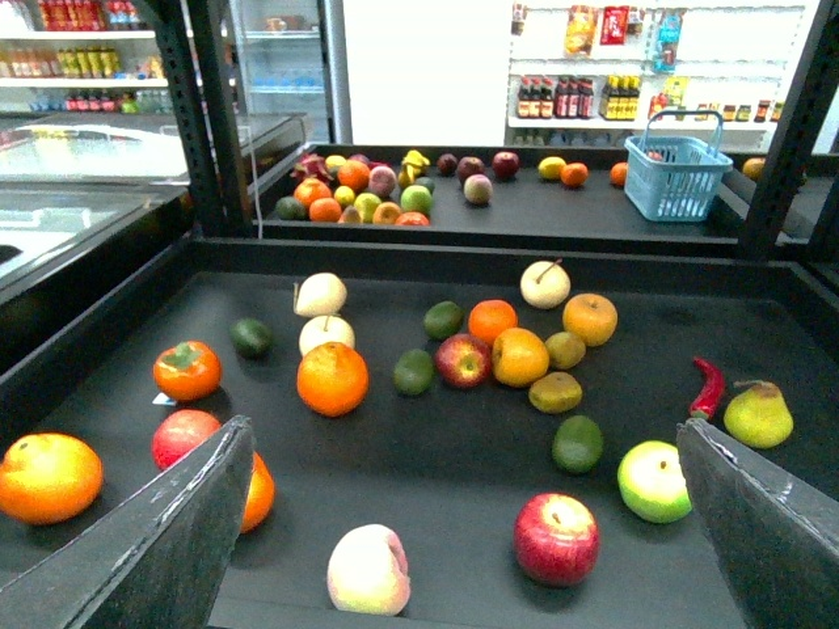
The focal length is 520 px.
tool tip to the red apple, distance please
about 448mm
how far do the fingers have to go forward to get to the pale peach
about 212mm
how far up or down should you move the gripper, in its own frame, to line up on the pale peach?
352mm down
